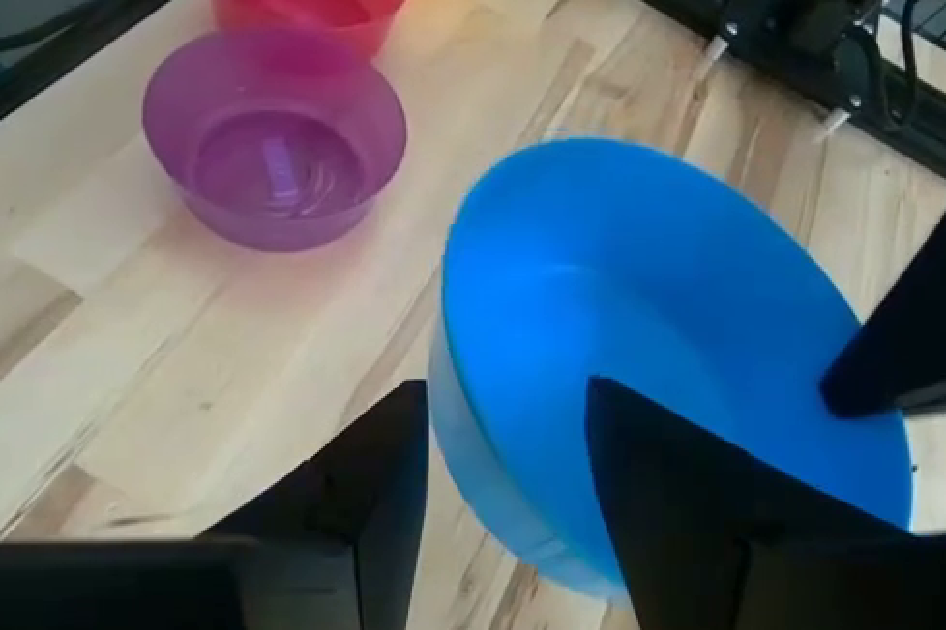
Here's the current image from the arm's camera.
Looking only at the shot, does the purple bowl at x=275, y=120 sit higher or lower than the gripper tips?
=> higher
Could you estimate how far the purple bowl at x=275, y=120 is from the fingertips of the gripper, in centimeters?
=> 28.7
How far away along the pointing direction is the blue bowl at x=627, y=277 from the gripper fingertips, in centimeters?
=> 8.1
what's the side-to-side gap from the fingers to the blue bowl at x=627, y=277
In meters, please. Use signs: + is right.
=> 0.040
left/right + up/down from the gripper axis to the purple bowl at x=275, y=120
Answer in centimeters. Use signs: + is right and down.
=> (-11.1, -2.5)
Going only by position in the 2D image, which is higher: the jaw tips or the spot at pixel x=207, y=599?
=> the jaw tips
